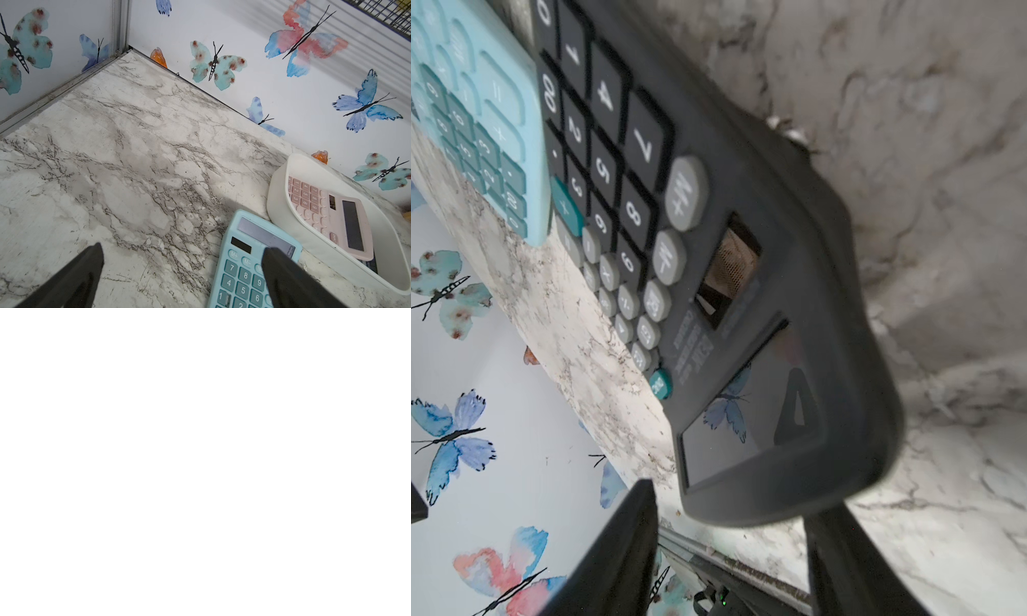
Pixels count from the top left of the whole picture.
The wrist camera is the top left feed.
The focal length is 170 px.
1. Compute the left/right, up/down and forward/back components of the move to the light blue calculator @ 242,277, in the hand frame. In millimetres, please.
82 millimetres to the right, 155 millimetres down, 78 millimetres forward.
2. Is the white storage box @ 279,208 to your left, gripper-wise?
No.
